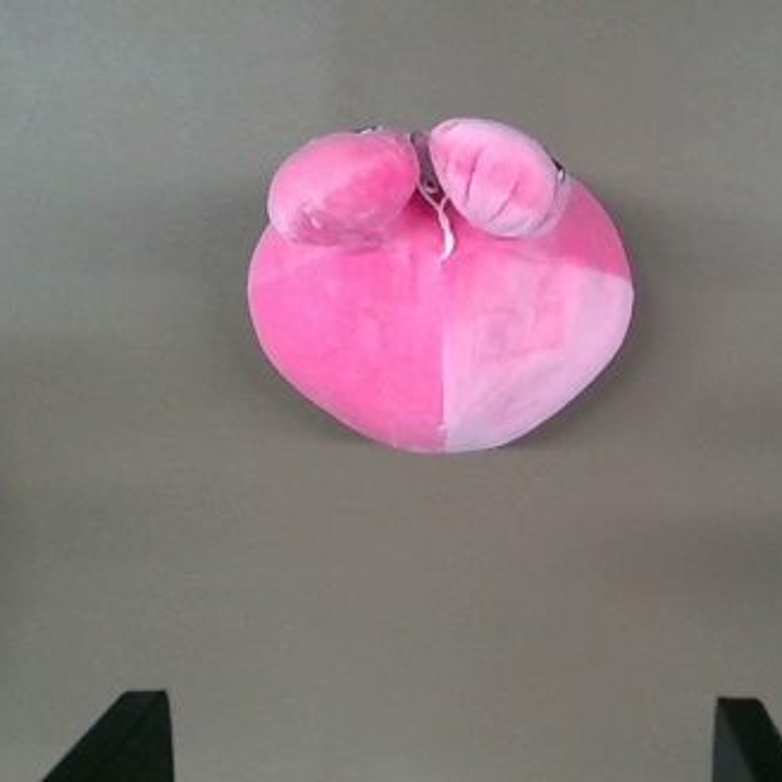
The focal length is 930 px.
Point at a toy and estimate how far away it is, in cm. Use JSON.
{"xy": [442, 292], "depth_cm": 37.5}
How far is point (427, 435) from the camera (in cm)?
41.7
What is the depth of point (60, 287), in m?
0.52
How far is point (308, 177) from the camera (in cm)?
32.6
